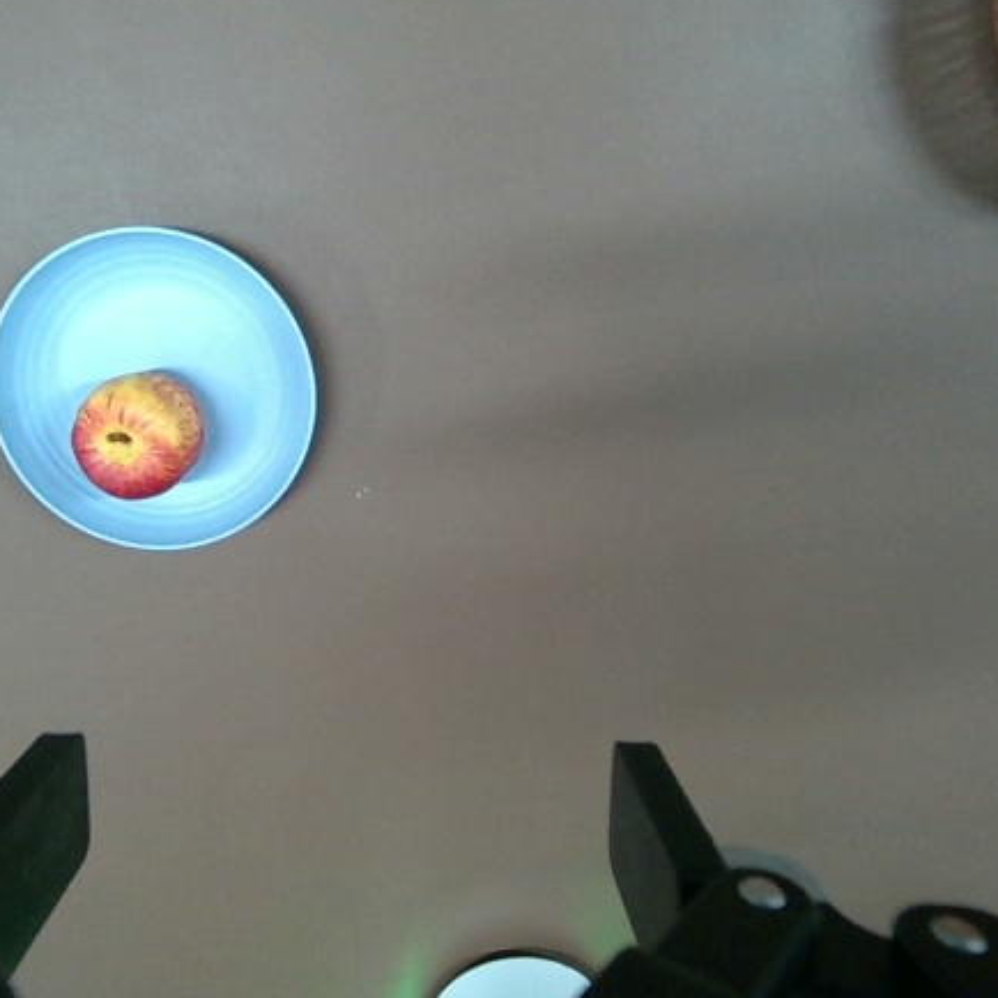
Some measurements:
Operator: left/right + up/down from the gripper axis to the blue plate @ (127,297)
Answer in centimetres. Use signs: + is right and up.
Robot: [-16.2, 12.5]
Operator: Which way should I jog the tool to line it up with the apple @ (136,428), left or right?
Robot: left
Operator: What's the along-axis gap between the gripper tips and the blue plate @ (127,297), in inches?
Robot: 15.5
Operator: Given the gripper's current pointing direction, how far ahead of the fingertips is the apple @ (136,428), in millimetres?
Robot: 348
